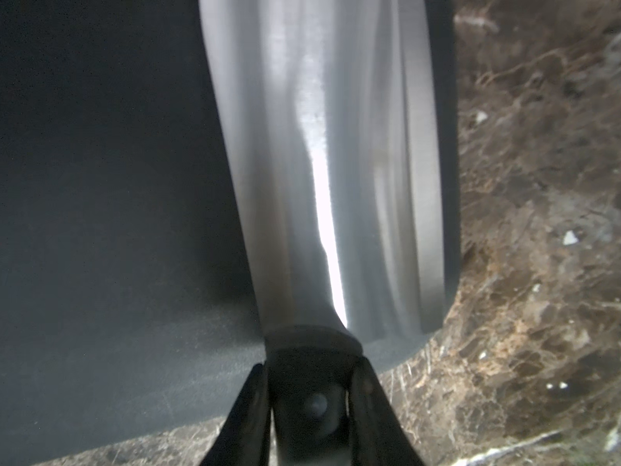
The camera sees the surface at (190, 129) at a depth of 9.0 cm.
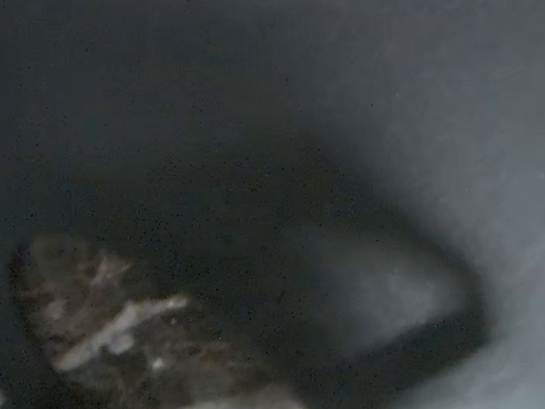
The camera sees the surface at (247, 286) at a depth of 10.7 cm.
